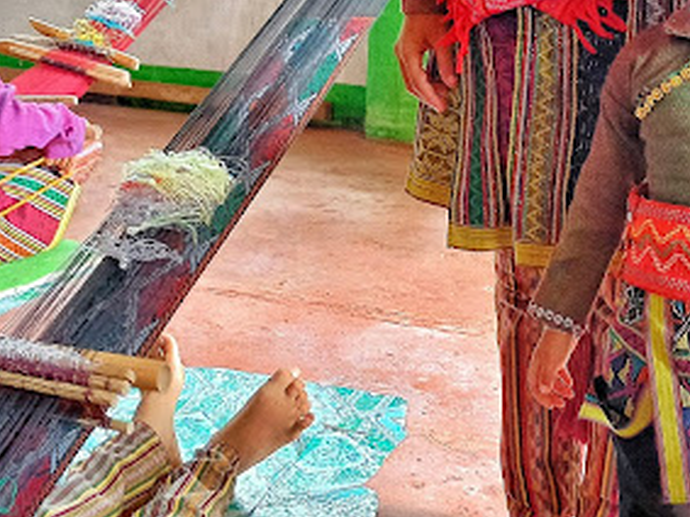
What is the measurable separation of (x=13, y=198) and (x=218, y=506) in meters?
1.57

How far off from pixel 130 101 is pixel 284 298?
2.39 metres

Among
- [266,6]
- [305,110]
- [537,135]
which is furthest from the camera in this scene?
[266,6]

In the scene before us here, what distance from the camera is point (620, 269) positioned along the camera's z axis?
1.45 meters

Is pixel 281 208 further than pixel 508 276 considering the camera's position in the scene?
Yes

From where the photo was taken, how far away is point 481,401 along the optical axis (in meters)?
2.53

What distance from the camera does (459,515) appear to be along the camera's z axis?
82.6 inches

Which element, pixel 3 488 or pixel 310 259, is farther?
pixel 310 259

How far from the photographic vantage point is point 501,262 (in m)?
1.83

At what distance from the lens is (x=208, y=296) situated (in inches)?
122

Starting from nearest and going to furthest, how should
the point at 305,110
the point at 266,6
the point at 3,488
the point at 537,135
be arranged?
the point at 3,488 → the point at 537,135 → the point at 305,110 → the point at 266,6

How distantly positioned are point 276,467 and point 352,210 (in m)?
1.71

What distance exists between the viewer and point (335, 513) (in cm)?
207

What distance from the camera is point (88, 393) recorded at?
1.39 m

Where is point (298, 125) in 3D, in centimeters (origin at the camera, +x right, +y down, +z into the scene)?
(-8, -22, 215)

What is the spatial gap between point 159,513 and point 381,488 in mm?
574

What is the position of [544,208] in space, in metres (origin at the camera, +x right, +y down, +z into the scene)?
(0.25, -0.06, 1.68)

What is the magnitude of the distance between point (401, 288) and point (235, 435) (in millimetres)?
1375

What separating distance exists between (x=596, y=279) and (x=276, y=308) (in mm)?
1650

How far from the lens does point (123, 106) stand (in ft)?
17.2

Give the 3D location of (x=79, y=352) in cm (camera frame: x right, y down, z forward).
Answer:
(-29, 10, 144)

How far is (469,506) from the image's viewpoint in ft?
6.98
